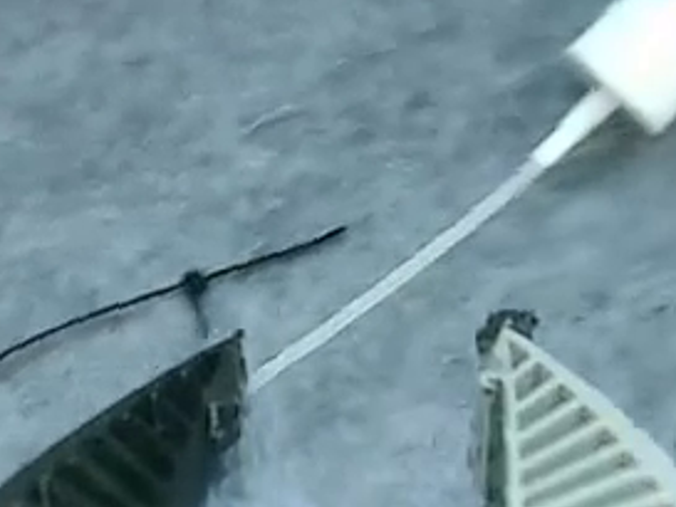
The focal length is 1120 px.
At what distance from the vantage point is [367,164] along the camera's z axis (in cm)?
22.8

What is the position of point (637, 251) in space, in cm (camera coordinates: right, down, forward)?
(5.8, -0.1, 22.2)

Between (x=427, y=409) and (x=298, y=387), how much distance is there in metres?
0.028

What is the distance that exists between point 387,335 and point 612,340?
45 mm

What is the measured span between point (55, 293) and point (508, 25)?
4.44 inches

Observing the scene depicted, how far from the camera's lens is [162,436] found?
0.395ft

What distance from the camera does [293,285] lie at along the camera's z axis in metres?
0.235

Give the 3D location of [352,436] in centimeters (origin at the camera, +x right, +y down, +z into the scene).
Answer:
(0.3, 3.9, 23.9)

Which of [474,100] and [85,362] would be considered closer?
[474,100]

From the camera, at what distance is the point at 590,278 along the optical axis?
8.83 inches

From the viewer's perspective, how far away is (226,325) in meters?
0.240

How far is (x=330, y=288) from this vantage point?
0.768 ft

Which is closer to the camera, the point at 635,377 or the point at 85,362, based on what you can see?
the point at 635,377

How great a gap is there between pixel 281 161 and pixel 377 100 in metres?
0.024

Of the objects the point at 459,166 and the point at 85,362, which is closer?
the point at 459,166

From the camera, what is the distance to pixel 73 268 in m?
0.243

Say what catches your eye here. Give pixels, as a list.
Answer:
- black cable tie [196,285]

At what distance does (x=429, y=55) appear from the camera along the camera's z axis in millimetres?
222
